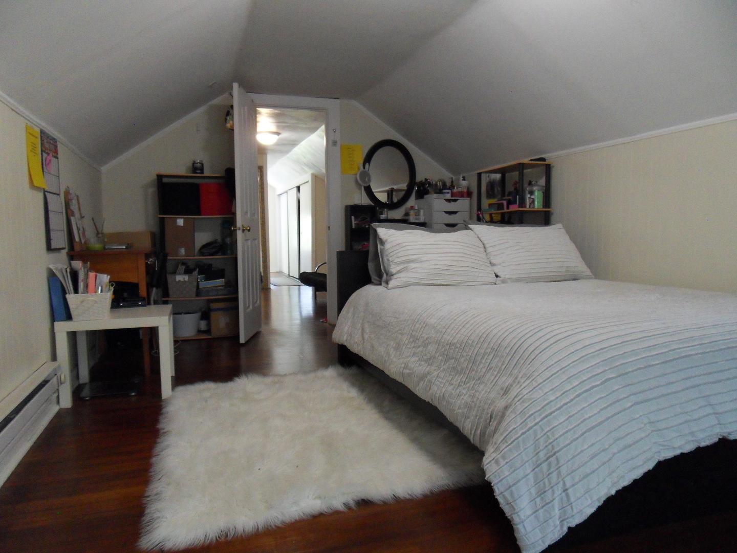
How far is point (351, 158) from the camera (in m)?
4.947
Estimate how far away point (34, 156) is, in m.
2.342
